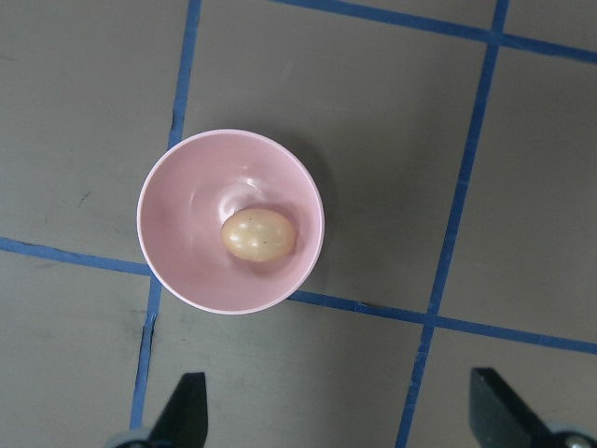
Question: How far into the scene is the surface at 121,121, counting from the camera?
Answer: I'd estimate 35.6cm.

Question: What's the camera's distance to the surface at 250,32?
Answer: I'd estimate 34.5cm.

Question: Please report the distance between the lens and the surface at 353,348.
Answer: It's roughly 38.1cm from the lens.

Question: how far away is the surface at 233,278 from the camera in this shot
Answer: The surface at 233,278 sits about 35.9cm away.

Question: the depth at the surface at 501,154?
Answer: 35.6cm.

Question: What's the distance from my viewpoint to the surface at 306,148?
Answer: The camera is 35.8cm from the surface at 306,148.

